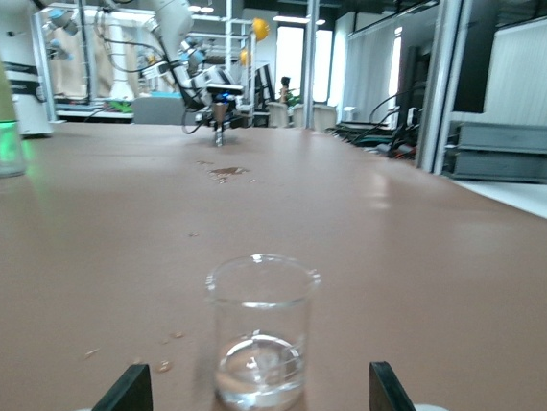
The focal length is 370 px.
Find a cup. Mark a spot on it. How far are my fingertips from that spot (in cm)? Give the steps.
Where the fingertips would meet: pixel (261, 367), depth: about 16.4 cm
Cup: pixel (259, 293), depth: about 28.0 cm
Forward = object depth - fingertip depth = 28.0 - 16.4 = 11.6 cm
Right of the fingertips: about -0.9 cm
Down from the fingertips: about -1.4 cm
Total distance = sqrt(forward^2 + right^2 + down^2) = sqrt(11.6^2 + (-0.9)^2 + (-1.4)^2) = 11.7 cm
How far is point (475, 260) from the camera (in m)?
0.359
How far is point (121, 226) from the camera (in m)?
0.405
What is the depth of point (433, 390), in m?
0.191
